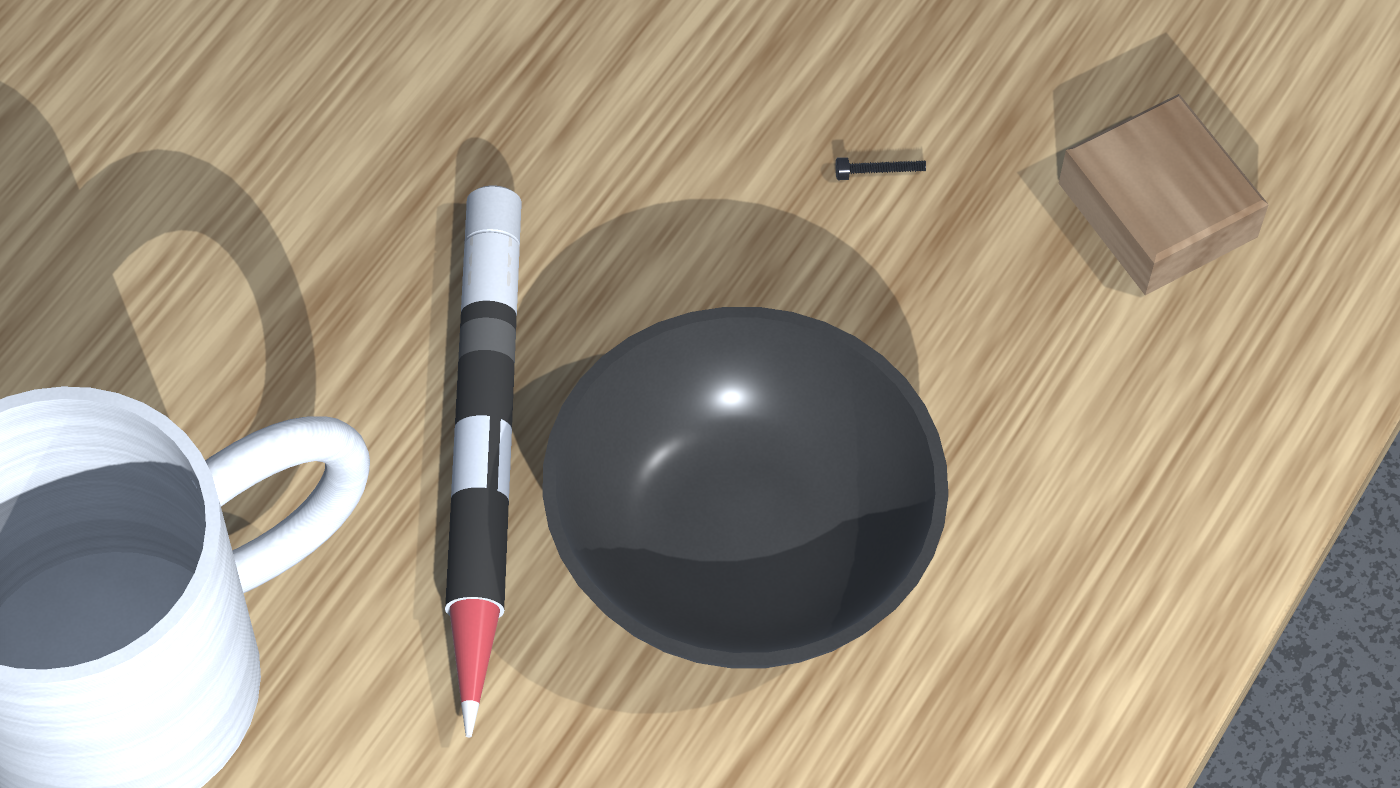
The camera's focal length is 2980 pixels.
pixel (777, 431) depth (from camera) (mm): 711
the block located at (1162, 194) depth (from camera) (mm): 732
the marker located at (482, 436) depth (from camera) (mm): 699
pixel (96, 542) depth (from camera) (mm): 688
